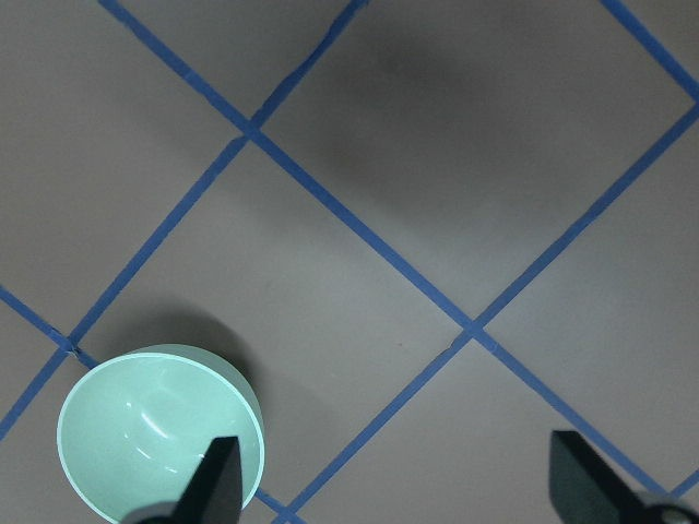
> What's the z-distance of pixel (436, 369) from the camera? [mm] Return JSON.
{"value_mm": 408}
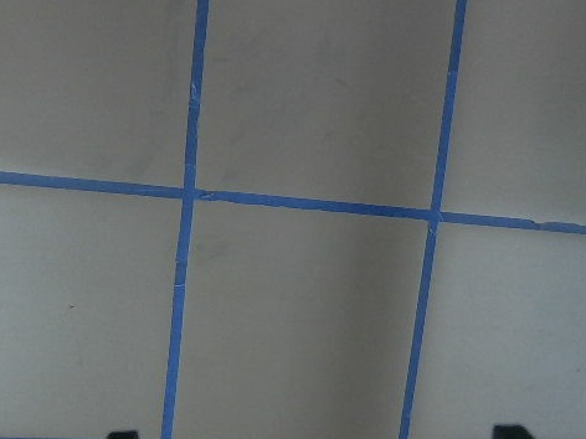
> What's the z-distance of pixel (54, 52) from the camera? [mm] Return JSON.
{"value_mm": 477}
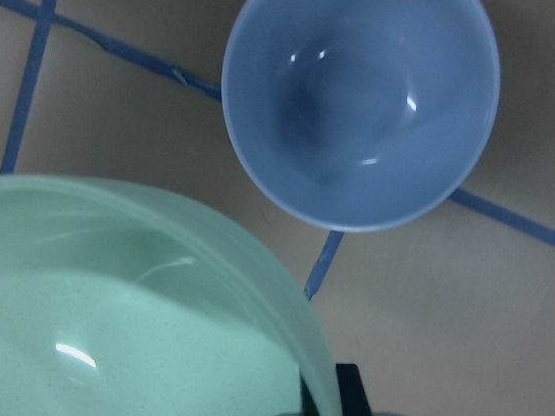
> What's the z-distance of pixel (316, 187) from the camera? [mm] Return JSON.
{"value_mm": 300}
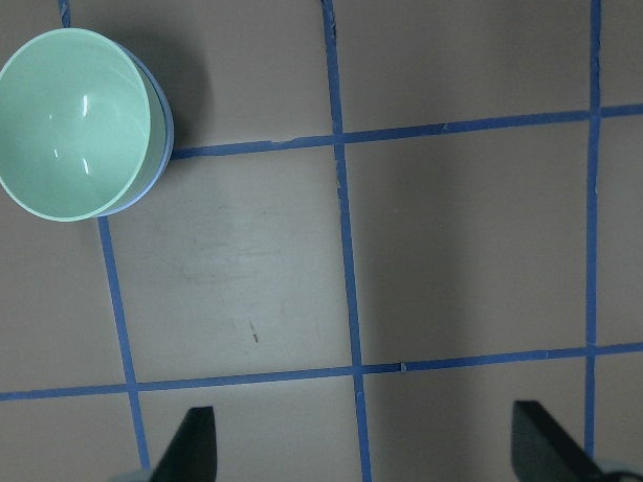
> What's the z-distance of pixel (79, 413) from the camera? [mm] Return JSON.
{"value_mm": 526}
